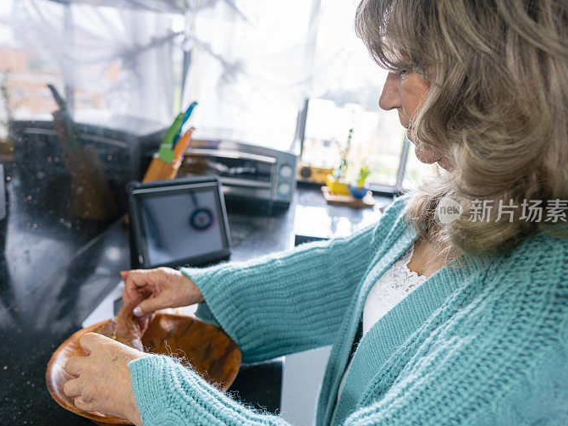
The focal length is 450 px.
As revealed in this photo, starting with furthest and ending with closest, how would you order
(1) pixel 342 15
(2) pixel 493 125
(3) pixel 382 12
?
(1) pixel 342 15 > (3) pixel 382 12 > (2) pixel 493 125

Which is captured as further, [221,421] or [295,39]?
[295,39]

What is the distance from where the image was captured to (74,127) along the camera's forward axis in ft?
3.52

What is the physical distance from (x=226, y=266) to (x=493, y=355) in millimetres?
541

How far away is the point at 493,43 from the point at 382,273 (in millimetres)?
401

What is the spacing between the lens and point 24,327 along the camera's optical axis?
853 mm

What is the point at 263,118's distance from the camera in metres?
1.99

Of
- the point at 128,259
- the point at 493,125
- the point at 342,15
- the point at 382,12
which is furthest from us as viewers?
the point at 342,15

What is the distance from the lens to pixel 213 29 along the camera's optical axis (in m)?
1.86

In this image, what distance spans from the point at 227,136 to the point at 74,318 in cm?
120

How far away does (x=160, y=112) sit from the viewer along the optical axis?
1650mm

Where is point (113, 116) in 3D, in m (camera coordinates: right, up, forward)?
(-0.48, 0.27, 1.28)

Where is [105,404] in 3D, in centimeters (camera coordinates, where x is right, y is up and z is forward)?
(-22, -23, 55)

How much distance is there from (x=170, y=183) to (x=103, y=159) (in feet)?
0.72

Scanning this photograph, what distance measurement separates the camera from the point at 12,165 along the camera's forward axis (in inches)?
33.7

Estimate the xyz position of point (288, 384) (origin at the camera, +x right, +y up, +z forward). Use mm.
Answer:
(12, -491, 1295)

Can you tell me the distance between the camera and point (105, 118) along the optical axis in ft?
4.03

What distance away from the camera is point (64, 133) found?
3.40 ft

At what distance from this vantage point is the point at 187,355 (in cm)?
77

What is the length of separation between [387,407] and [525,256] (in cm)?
21

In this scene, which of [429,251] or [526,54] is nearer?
[526,54]

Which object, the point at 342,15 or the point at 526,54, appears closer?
the point at 526,54

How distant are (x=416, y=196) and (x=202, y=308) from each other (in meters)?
0.44
